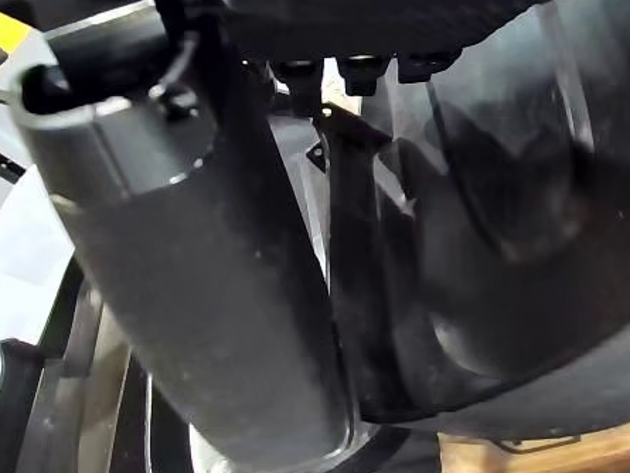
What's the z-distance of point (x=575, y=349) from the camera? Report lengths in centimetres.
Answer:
8.1 centimetres
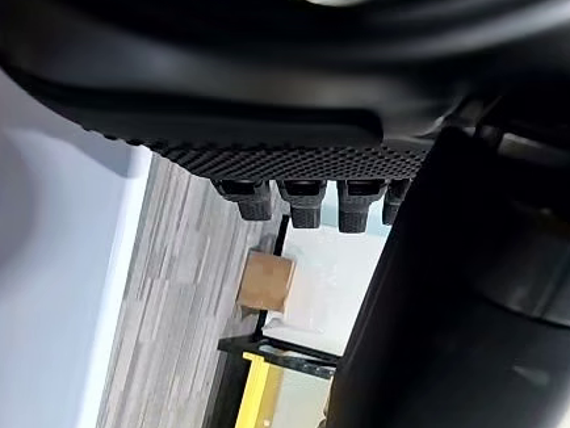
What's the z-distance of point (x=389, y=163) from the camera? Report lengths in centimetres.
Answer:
8.9 centimetres
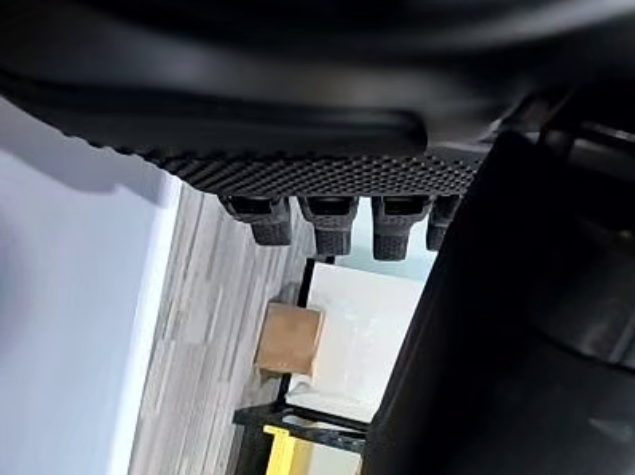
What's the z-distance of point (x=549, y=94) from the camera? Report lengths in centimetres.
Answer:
5.0 centimetres
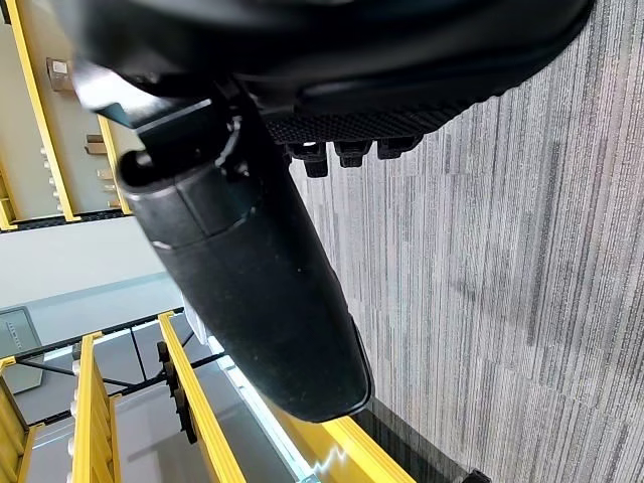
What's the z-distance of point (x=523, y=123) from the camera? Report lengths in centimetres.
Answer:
57.3 centimetres
